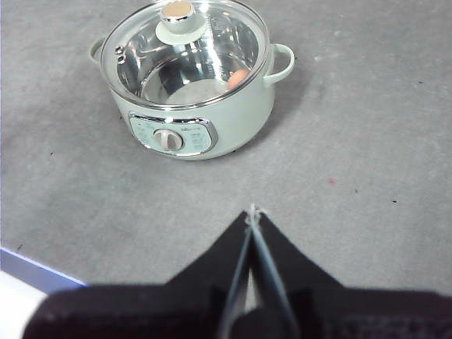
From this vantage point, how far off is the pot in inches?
Measured from the camera, the pot is 17.3in away.
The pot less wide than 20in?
yes
